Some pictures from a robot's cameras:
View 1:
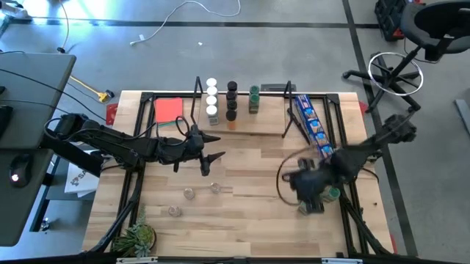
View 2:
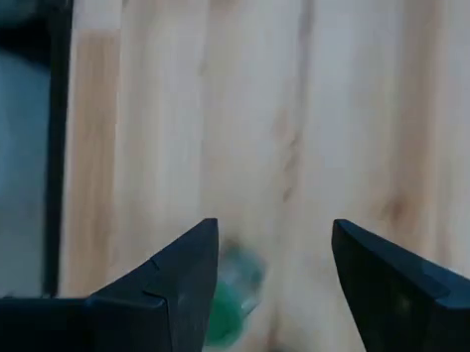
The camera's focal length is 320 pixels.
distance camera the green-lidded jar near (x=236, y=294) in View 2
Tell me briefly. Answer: I'd say 0.198 metres.
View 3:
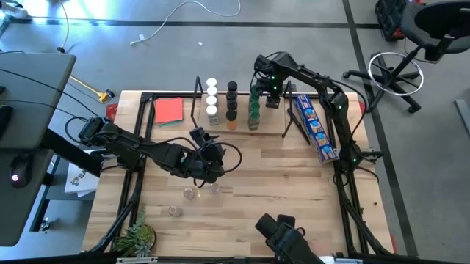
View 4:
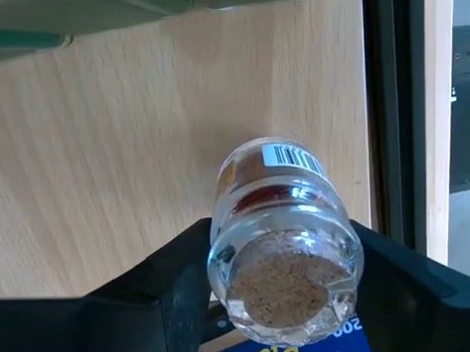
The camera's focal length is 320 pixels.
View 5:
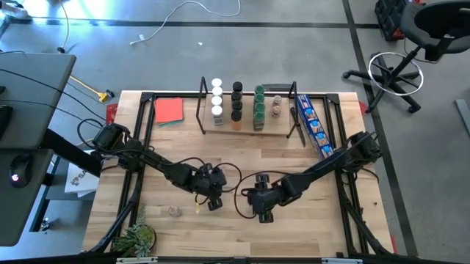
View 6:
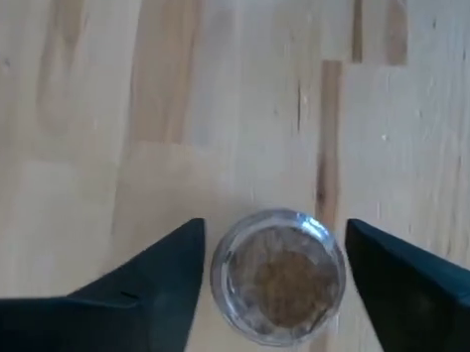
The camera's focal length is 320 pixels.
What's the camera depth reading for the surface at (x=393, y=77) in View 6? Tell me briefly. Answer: The camera is 0.153 metres from the surface at (x=393, y=77) in View 6.
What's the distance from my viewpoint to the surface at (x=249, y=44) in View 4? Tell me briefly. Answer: It's 0.117 metres away.
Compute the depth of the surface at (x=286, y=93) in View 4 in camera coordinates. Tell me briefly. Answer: That's 0.124 metres.
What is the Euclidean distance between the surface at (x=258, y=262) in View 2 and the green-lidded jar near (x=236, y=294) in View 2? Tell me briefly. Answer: Looks like 0.107 metres.
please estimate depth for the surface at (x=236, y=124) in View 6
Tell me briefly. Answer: About 0.150 metres.
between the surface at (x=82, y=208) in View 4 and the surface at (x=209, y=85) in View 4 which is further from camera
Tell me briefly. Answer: The surface at (x=82, y=208) in View 4.
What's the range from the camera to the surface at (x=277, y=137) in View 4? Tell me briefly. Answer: Approximately 0.128 metres.
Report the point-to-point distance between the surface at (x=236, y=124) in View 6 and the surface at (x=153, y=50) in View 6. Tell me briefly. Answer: Just about 0.054 metres.
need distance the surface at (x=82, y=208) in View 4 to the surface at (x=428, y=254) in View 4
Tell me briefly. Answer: 0.183 metres or so.
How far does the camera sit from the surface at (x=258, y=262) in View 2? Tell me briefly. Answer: 0.302 metres, roughly.
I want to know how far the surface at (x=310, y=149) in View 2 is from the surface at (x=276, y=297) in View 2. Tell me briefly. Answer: 0.143 metres or so.
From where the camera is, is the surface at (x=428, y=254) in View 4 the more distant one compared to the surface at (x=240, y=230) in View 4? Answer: Yes
